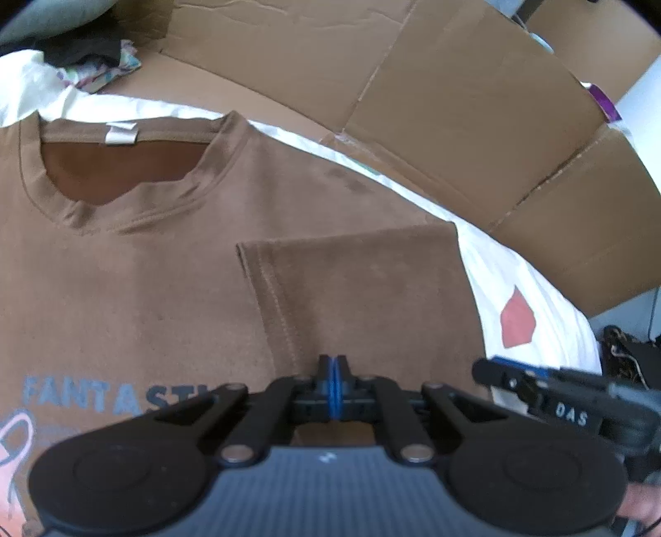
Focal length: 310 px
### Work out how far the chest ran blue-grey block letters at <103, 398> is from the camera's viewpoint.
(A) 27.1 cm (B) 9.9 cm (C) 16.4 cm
B

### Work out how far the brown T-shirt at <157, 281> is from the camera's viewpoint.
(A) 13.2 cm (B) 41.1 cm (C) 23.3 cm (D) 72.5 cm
A

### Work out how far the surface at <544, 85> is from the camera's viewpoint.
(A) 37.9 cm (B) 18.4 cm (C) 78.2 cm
B

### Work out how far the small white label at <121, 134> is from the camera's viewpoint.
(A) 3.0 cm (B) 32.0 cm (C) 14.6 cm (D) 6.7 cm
C

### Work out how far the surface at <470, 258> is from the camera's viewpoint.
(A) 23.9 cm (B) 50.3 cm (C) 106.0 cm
A

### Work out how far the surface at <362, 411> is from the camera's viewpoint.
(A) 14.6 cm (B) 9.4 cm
B

